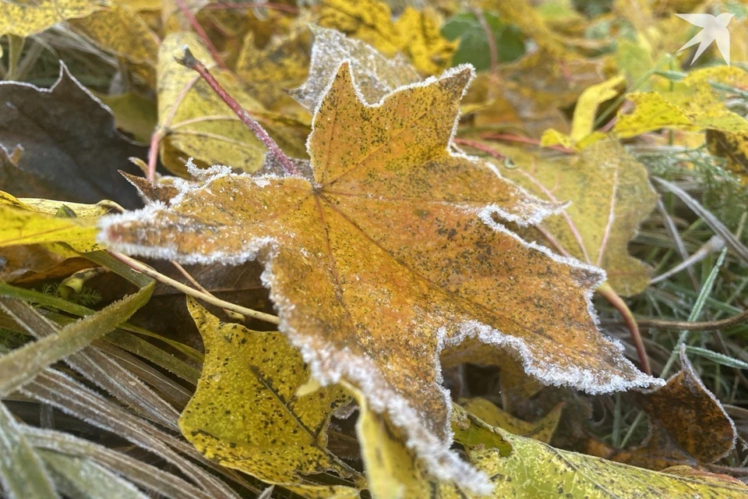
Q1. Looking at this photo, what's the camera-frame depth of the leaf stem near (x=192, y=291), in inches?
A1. ~4.9 inches.

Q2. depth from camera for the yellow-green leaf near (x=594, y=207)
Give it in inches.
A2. ~6.8 inches.

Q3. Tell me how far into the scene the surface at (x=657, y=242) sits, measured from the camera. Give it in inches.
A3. ~7.8 inches.

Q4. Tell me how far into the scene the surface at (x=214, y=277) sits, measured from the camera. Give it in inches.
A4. ~5.5 inches.

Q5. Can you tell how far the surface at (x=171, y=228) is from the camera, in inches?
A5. ~4.1 inches.

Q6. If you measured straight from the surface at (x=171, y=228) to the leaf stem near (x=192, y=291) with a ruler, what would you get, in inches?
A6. ~1.0 inches.

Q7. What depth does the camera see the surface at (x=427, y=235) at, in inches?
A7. ~5.1 inches.

